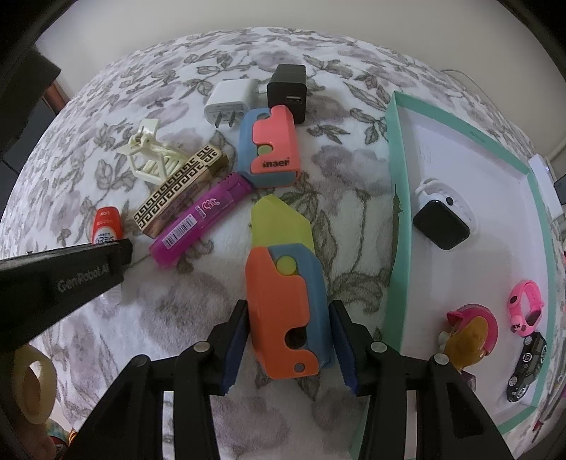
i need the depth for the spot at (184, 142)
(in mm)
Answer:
Around 159 millimeters.
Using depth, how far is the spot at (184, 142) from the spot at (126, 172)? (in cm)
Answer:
They're about 6.4 centimeters apart.
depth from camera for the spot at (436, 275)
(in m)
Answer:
The camera is 0.121 meters from the spot at (436, 275).
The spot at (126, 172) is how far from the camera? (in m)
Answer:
0.153 meters, roughly.
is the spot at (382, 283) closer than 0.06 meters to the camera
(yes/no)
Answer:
no
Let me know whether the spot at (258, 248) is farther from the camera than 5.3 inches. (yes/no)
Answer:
no
